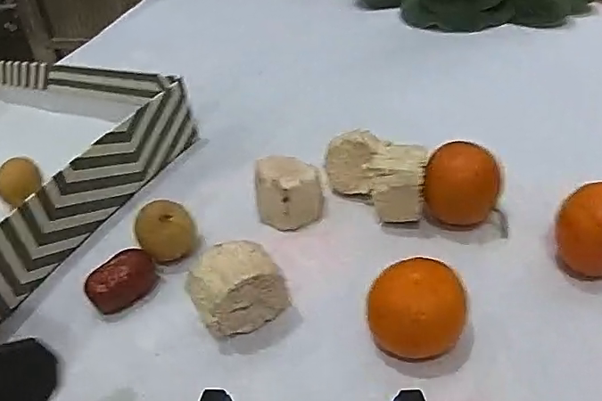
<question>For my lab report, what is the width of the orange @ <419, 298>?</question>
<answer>I'd put it at 30mm.</answer>
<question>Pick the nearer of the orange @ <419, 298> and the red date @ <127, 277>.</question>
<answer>The orange is nearer.</answer>
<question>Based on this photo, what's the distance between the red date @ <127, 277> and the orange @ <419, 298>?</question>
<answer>The distance is about 107mm.</answer>
